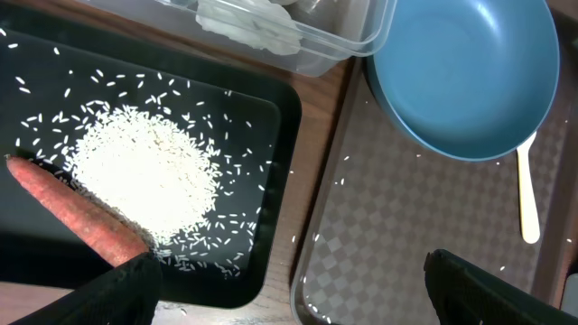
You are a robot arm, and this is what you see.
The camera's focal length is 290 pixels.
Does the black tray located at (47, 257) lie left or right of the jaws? left
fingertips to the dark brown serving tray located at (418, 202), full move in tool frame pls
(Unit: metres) right 0.134 m, then down 0.101 m, then forward 0.188 m
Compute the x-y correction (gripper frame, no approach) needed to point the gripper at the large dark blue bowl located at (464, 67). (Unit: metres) right 0.190 m, then up 0.026 m
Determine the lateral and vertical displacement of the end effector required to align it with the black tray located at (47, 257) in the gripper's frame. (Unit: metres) left 0.196 m, then down 0.099 m
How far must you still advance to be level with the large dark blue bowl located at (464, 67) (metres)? 0.263 m
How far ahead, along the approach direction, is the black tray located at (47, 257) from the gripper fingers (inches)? 4.1 in
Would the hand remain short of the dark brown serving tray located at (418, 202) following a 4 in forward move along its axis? yep
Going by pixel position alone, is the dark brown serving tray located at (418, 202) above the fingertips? yep
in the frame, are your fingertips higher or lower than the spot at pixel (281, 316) higher
